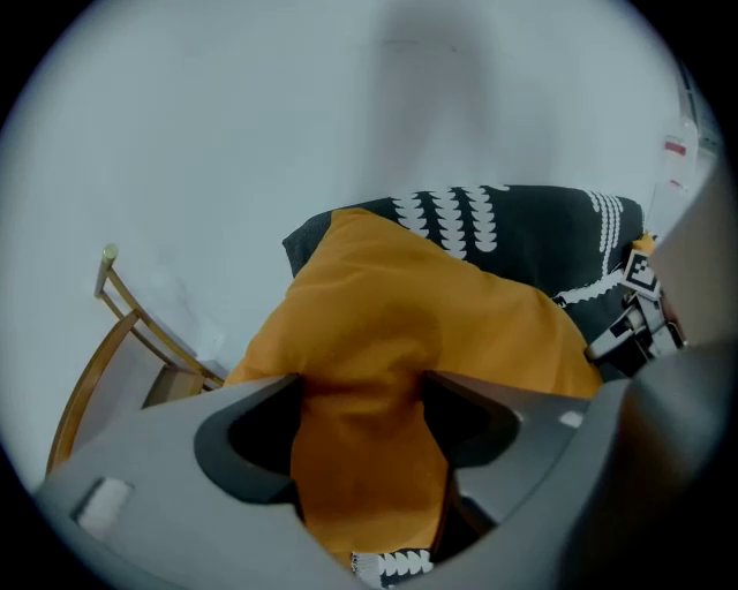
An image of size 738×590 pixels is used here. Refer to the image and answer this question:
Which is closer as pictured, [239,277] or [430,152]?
[430,152]

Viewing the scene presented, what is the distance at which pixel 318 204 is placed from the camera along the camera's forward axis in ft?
0.990

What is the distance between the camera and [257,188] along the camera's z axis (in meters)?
0.267

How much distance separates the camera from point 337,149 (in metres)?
0.245

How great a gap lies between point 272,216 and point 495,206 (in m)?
0.429

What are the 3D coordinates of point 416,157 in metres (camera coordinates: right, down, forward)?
(0.088, -0.246, 0.260)

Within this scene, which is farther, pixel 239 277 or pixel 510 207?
pixel 239 277

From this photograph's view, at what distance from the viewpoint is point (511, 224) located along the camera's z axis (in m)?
0.271

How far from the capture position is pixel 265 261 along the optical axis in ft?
1.190

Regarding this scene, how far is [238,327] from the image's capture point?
0.491m

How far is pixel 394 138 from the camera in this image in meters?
0.239

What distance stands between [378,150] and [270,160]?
19.3 centimetres

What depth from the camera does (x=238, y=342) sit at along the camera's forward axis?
1.748 ft

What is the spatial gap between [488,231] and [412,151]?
20.1 cm

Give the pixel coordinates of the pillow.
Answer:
(405, 310)

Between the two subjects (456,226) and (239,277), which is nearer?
(456,226)

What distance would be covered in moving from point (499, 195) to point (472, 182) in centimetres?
6.1

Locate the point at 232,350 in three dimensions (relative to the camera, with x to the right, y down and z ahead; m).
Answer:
(-0.497, 0.210, 0.528)
